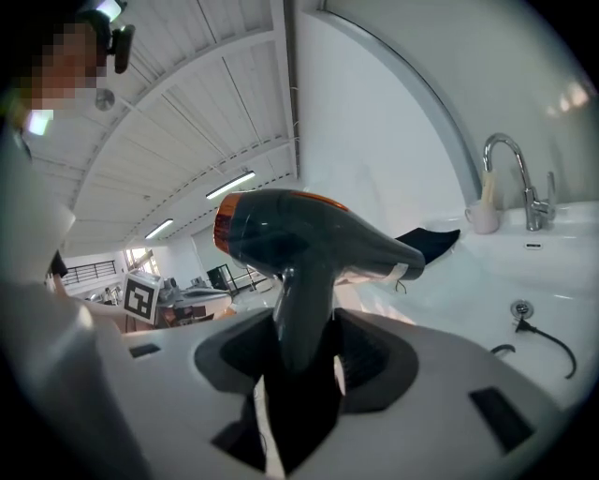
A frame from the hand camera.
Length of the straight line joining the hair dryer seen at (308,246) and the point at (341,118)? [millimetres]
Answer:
1260
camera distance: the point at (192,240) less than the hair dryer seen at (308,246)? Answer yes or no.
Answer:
no
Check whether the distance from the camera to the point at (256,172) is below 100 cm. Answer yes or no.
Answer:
no
